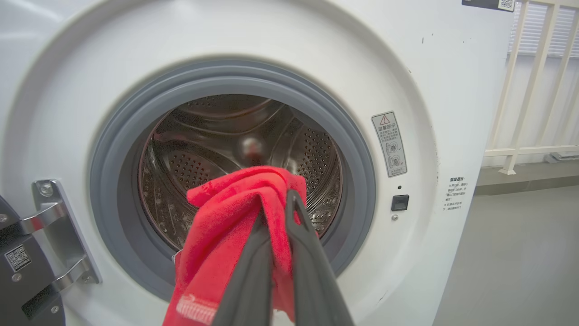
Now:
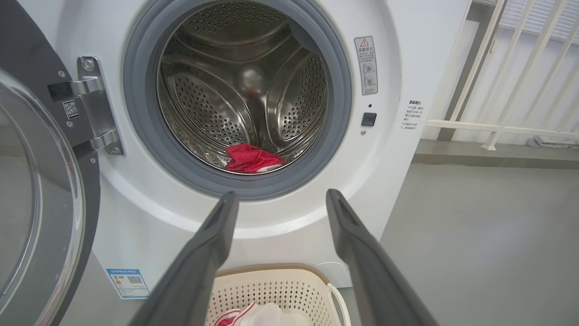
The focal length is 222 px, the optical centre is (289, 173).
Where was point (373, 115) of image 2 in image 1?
[405, 197]
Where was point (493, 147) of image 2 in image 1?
[512, 171]
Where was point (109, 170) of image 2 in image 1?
[82, 302]
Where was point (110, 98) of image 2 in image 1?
[76, 222]
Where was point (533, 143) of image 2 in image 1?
[551, 159]
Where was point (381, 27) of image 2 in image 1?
[403, 100]
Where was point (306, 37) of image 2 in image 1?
[311, 119]
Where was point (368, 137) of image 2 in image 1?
[401, 223]
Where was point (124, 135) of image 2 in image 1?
[97, 259]
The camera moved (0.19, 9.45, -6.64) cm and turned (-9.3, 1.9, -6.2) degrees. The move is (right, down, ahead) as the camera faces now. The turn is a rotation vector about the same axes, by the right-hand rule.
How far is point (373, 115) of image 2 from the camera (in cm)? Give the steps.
In image 1: (405, 197)
Lens distortion: small
With the camera's turn undone = (405, 197) rotated by (9.3, -1.9, 6.2) degrees = (394, 173)
Parallax in y = 173 - 115 = 58 px
Pixels from centre = 173 - 173 = 0 px
Depth = (focal length * move down - pixels from centre * move ahead) / parallax = (222 * 9.45 - 0 * (-6.64)) / 58 = (2097.9 - 0) / 58 = 2097.9 / 58 = 36.2 cm
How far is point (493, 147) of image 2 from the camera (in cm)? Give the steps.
In image 1: (512, 171)
Lens distortion: too large to triangulate
Depth by eye ≈ 145.9 cm
